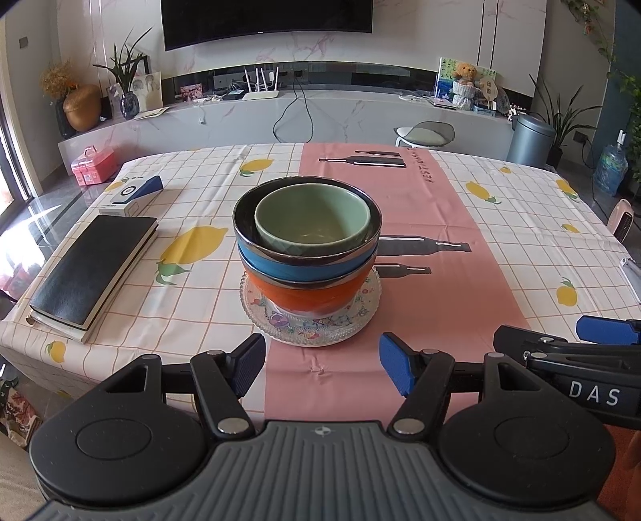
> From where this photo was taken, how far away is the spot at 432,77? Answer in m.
Around 1.462 metres.
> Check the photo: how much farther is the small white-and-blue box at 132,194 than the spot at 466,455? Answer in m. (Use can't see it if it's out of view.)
My estimate is 0.391 metres.
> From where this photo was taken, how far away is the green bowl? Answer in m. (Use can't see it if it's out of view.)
It's 0.280 metres away.
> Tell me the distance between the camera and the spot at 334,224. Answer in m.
I'd estimate 0.279 metres.
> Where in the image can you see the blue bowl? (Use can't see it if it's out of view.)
297,267
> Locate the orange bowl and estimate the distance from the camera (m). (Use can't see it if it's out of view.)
313,299, 0.238 metres
